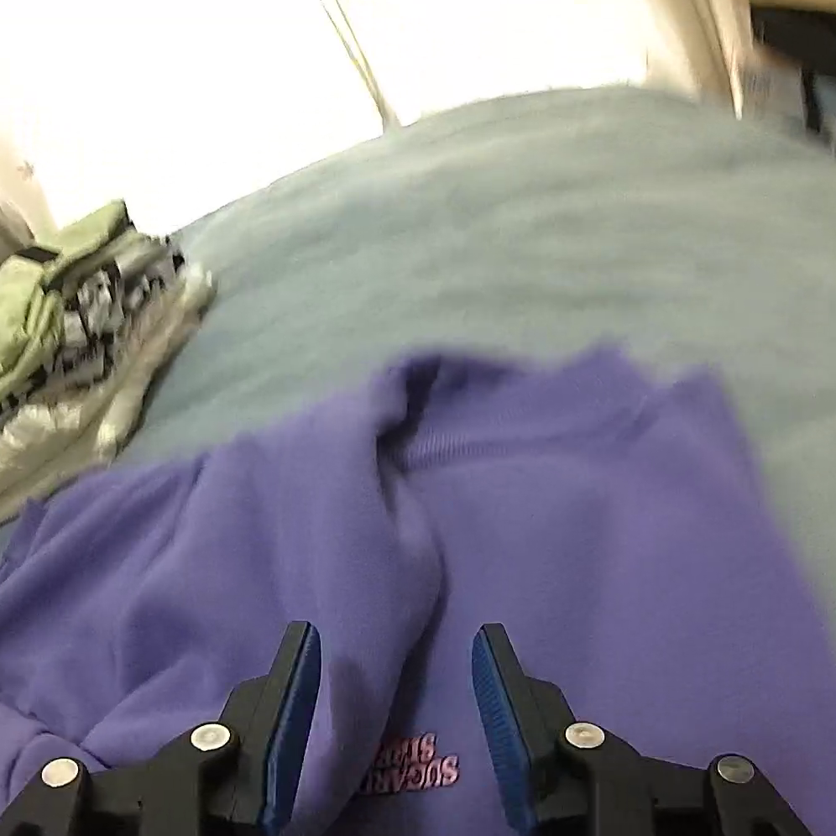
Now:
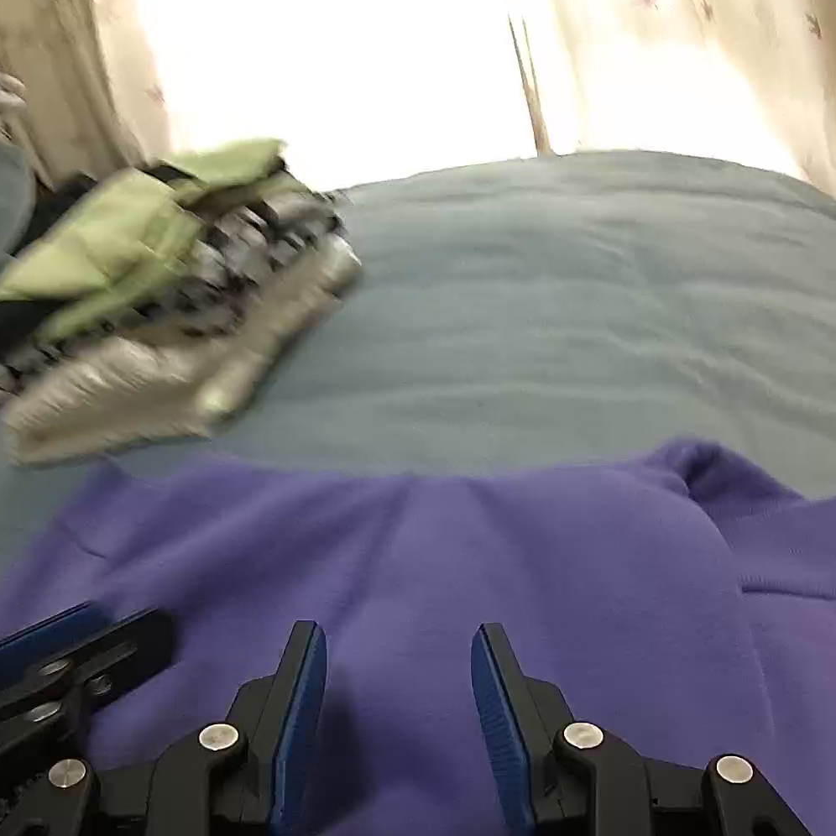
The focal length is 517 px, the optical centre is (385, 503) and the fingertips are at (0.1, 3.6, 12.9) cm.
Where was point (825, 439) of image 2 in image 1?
[616, 312]
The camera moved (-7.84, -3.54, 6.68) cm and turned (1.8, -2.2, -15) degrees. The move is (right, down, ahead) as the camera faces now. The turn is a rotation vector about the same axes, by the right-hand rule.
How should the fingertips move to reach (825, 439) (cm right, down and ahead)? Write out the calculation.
Match in image 1: (616, 312)
Lens distortion: too large to triangulate
Estimated depth: about 21.0 cm
Right of the camera: about 24.8 cm
Down from the camera: about -3.6 cm
Offset = (right, down, depth) - fingertips = (24.8, -3.6, 21.0) - (0.1, 3.6, 12.9) = (24.7, -7.2, 8.1) cm
Between the fingers? no
